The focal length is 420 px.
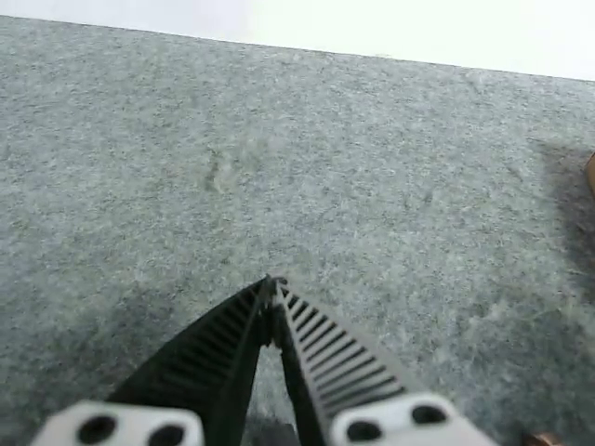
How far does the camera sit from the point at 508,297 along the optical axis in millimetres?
231

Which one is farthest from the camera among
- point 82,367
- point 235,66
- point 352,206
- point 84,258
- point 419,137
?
point 235,66

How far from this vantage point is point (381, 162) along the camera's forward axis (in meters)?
0.31

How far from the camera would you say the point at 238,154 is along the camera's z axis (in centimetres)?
30.3

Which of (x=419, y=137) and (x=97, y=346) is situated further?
(x=419, y=137)

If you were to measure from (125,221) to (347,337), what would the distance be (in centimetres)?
19.3

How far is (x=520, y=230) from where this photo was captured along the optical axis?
10.50 inches

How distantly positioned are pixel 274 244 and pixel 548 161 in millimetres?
224

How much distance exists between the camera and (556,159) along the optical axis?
0.32 metres

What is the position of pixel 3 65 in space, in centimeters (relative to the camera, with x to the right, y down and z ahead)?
(-26.1, -14.1, 37.0)

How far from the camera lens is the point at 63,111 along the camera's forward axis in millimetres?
327

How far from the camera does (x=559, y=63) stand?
0.41m

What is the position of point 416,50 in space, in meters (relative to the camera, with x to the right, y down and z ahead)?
(0.116, -0.170, 0.413)

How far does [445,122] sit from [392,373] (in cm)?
30.1

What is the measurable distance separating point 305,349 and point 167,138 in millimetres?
252

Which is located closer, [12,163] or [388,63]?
[12,163]

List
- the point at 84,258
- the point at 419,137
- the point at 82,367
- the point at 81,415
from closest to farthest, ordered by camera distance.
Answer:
the point at 81,415 < the point at 82,367 < the point at 84,258 < the point at 419,137

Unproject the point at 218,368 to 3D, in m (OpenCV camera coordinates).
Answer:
(-0.017, 0.031, 0.090)

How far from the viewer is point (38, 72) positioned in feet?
1.20

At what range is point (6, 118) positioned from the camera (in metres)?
0.32

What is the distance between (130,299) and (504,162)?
0.27 meters

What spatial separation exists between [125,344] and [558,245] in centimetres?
25.4
